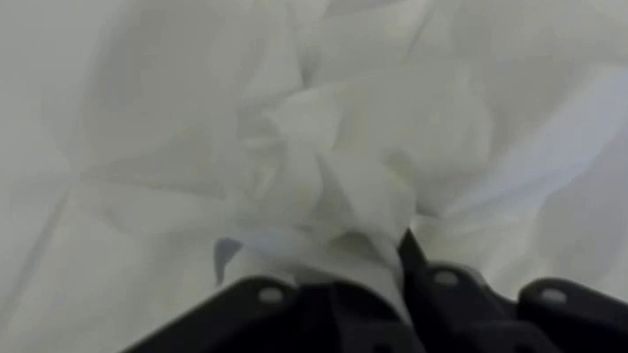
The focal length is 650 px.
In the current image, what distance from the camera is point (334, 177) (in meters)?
0.138

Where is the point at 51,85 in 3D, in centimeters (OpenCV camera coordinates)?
(-6.6, -2.3, 15.8)

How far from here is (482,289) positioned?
12.9 centimetres

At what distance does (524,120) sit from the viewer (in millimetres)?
149

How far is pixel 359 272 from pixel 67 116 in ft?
0.282

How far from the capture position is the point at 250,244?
0.460ft

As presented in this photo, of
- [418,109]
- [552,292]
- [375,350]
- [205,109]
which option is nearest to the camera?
[375,350]

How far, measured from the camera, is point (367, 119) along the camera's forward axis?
0.147 meters

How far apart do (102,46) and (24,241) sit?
0.192ft

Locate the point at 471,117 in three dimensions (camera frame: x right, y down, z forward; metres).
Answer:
(0.034, -0.013, 0.147)

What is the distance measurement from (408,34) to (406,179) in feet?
0.122

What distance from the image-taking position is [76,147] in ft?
0.542

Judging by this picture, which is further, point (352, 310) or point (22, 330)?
point (22, 330)

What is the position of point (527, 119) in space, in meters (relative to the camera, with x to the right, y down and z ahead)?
(0.046, -0.012, 0.149)

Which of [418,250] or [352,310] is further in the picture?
[418,250]

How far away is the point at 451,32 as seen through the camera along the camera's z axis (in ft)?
0.526

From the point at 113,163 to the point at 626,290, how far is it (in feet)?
0.520

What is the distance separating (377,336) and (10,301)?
122 mm

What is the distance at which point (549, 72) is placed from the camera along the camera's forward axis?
15.2 cm

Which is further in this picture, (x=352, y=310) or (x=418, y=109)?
(x=418, y=109)

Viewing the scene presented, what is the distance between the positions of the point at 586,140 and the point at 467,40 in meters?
0.036

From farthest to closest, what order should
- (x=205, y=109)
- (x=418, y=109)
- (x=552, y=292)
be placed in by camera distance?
1. (x=205, y=109)
2. (x=418, y=109)
3. (x=552, y=292)

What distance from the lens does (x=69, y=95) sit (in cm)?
16.0
